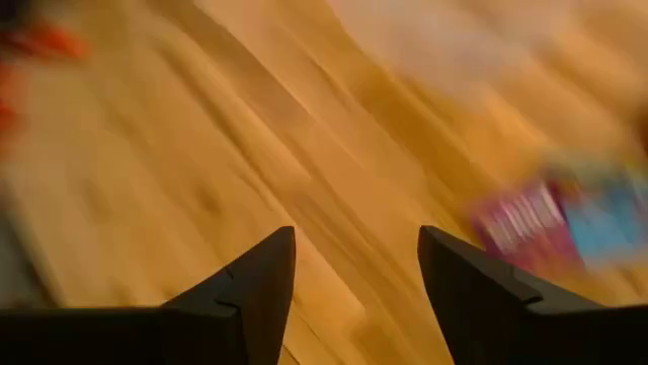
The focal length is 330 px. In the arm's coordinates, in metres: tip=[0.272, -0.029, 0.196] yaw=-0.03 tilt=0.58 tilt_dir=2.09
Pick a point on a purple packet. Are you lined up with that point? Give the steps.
Purple packet: at (521, 220)
Spot straight below the gripper: (414, 230)
Error right in the picture: about 0.090 m
Error up in the picture: about 0.010 m
Picture right, in the arm's axes = (cos(yaw), sin(yaw)) = (cos(-0.03), sin(-0.03)) = (1.000, -0.030)
Picture up, in the arm's axes = (-sin(yaw), cos(yaw)) = (0.030, 1.000)
Move = error right * picture right + error up * picture up = 0.090 * (1.000, -0.030) + 0.010 * (0.030, 1.000) = (0.090, 0.007) m
Goal = tip + move = (0.272, -0.029) + (0.090, 0.007) = (0.362, -0.022) m
Length of the move = sqrt(0.090^2 + 0.007^2) = 0.090 m
Lined up (within 0.02 m)? 0.090 >= 0.02, so no
